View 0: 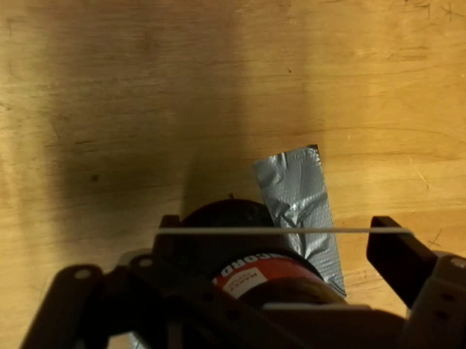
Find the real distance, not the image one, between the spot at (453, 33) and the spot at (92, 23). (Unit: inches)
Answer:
10.1 inches
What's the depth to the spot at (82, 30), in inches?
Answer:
8.3 inches
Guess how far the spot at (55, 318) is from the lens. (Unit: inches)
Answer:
3.3 inches
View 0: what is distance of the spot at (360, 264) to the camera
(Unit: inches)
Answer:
11.2 inches
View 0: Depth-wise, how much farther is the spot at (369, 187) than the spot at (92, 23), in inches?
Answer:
2.5 inches
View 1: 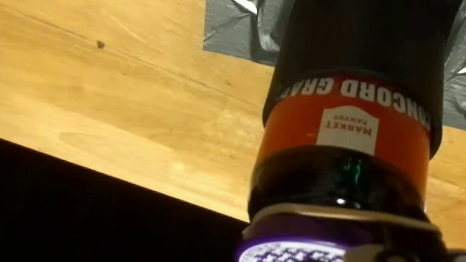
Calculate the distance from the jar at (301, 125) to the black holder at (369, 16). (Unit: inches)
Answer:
2.3 inches
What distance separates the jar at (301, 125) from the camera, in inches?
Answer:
7.4 inches
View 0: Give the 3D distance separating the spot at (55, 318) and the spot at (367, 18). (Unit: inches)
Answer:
10.4 inches
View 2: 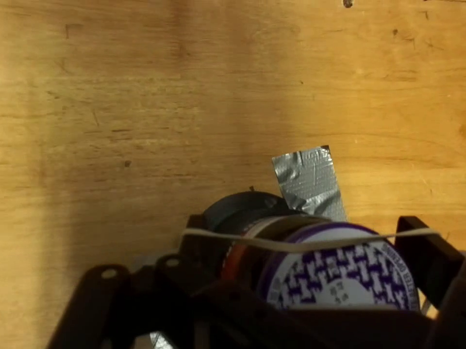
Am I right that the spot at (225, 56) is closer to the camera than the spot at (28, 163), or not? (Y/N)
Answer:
N
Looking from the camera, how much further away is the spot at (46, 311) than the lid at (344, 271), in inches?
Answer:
3.8 inches
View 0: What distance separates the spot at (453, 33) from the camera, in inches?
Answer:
10.9 inches
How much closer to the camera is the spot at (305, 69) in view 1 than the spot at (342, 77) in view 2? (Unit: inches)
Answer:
3.5 inches
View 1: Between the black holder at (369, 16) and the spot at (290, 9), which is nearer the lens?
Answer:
the black holder at (369, 16)
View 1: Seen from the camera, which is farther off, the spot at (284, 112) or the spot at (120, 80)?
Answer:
the spot at (120, 80)
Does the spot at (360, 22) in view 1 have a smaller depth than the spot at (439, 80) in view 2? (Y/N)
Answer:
Y
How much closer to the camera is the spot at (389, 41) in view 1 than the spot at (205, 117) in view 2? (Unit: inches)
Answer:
2.4 inches
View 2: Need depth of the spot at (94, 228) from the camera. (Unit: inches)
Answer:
9.6 inches
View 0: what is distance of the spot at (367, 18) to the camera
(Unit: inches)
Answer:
10.2 inches
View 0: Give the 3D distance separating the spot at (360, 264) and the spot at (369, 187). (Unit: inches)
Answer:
2.4 inches
